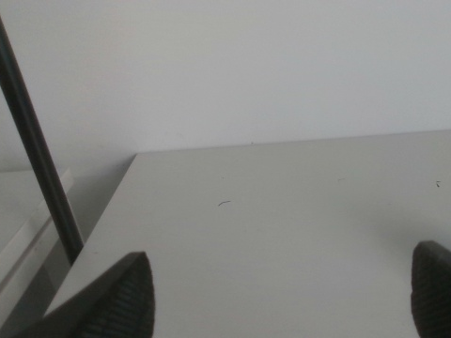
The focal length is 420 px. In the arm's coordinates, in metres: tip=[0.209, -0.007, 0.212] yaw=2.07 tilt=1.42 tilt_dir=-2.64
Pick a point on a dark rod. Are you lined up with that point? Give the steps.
Dark rod: pixel (27, 131)
Going straight down, the gripper lands: below the image
Gap right in the image ≈ -0.244 m
Gap up in the image ≈ 0.300 m
Image right, in the arm's axes = (cos(yaw), sin(yaw)) = (cos(2.07), sin(2.07)) = (-0.479, 0.878)
Image up, in the arm's axes = (-sin(yaw), cos(yaw)) = (-0.878, -0.479)
Move = gap right · image right + gap up · image up = -0.244 · (-0.479, 0.878) + 0.300 · (-0.878, -0.479) = (-0.147, -0.358) m
Target = tip + move = (0.209, -0.007) + (-0.147, -0.358) = (0.062, -0.365) m
Length of the move = √((-0.147)² + (-0.358)²) = 0.387 m
Lined up (within 0.02 m)? 0.387 ≥ 0.02, so no
